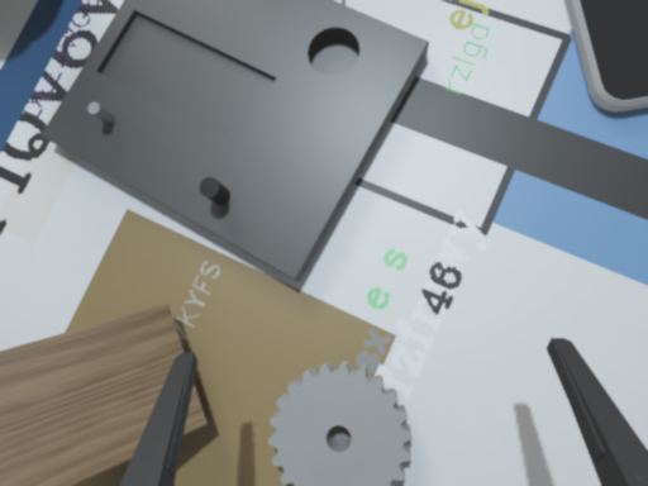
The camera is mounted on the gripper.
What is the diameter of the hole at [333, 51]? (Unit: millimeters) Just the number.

23

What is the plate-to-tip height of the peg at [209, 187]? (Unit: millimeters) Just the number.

14

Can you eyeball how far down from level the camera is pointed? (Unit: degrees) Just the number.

79

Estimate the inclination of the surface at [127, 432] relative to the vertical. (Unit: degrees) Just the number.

51

